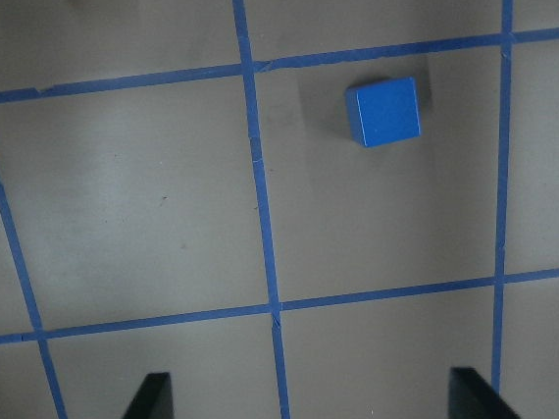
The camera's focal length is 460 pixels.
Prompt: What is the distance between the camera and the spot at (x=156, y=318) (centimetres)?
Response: That's 46.9 centimetres.

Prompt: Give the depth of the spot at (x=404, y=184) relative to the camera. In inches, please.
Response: That's 17.5 inches.

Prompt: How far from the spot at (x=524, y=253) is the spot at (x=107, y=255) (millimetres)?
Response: Approximately 423 millimetres.

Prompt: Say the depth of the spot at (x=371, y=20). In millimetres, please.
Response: I'd say 405 millimetres.

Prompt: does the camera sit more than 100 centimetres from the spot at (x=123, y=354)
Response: nope

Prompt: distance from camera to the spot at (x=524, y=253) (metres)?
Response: Roughly 0.472 metres.

